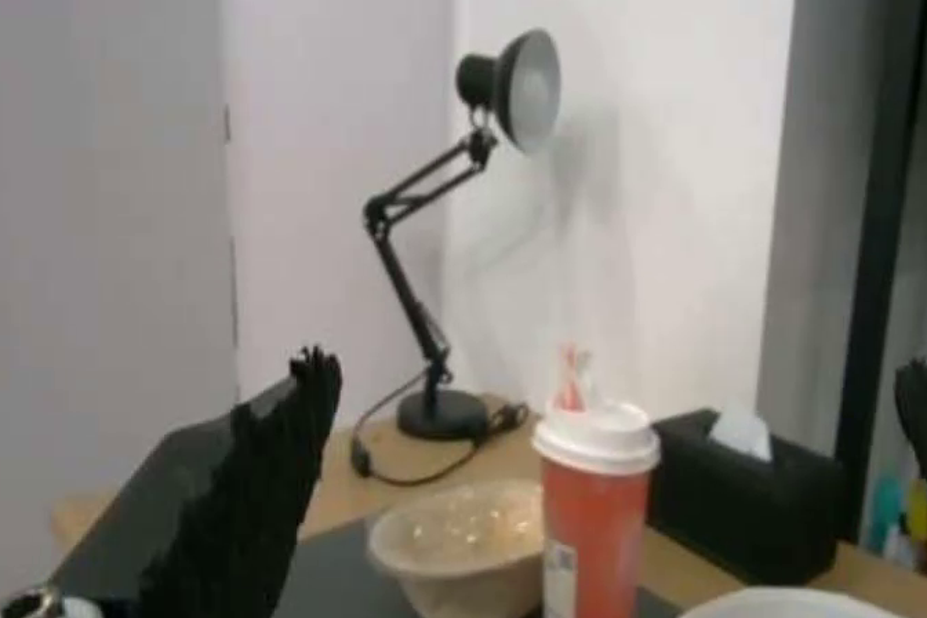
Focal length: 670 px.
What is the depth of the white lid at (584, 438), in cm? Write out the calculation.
True size ≈ 8.6 cm
Edges: (533, 438), (657, 438)
Apparent size = 657 - 533 = 124 px
Depth = focal length × true size / apparent size = 670 × 8.6 / 124 = 46.5 cm
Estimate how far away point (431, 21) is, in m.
1.279
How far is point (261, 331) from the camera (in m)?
1.298
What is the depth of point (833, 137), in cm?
95.2
